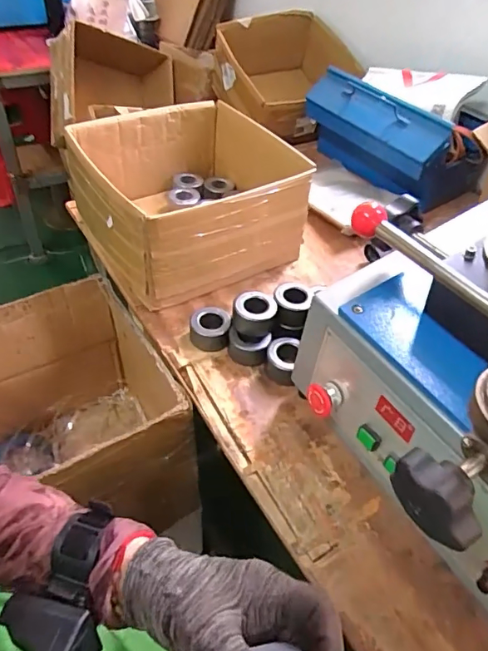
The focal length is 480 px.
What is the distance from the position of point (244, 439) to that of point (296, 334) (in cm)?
17.1

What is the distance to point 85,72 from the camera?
141.4 cm

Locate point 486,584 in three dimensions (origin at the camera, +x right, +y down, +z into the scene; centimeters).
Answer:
(21.1, 22.4, 43.0)

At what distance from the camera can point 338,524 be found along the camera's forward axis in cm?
54.7

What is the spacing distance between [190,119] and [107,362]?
489 mm

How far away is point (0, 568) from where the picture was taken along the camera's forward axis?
36.4cm

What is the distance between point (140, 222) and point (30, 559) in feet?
1.360

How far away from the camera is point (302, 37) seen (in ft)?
4.296

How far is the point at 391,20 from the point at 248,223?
98.8cm

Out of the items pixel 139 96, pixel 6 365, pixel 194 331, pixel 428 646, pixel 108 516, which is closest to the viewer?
pixel 108 516

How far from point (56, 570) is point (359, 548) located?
319 millimetres

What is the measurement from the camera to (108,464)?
1.994 feet

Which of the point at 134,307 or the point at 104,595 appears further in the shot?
the point at 134,307

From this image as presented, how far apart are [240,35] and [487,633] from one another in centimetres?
143.2

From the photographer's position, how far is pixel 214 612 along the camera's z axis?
0.288 metres

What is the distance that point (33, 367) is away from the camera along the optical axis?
2.698 feet

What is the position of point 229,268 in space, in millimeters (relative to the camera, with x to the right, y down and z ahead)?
(-23, -94, 777)

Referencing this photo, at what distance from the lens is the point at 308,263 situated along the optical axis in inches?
35.18

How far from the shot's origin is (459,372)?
0.472m

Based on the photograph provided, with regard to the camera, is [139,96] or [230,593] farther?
[139,96]

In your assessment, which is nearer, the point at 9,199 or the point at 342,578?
the point at 342,578

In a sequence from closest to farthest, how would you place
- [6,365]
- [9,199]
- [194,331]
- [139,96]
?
[194,331] → [6,365] → [139,96] → [9,199]

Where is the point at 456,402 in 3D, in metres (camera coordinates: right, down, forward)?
(0.202, 0.072, 0.457)
